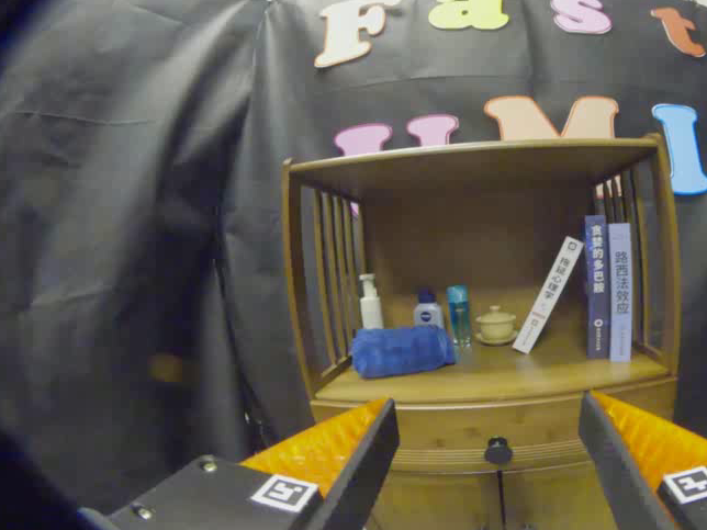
(1) Find the distance between the brown wooden cabinet near column 481, row 371 and the rolled blue towel near column 402, row 350. Use inches. Tell me briefly.
Solution: That's roughly 5.5 inches.
(2) Find the distance between the wooden drawer near column 492, row 431 and the wooden countertop near column 547, row 371. Use inches. Tell me briefly.
Solution: That's roughly 6.0 inches.
(3) Find the distance between the point at column 270, row 233 and the point at column 592, row 94. Use inches. Tell me briefly.
Solution: That's roughly 40.4 inches.
(4) Find the distance between the point at column 615, row 179 and the lidded cup near column 496, row 325. Use inches. Tell me briefly.
Solution: That's roughly 16.8 inches.
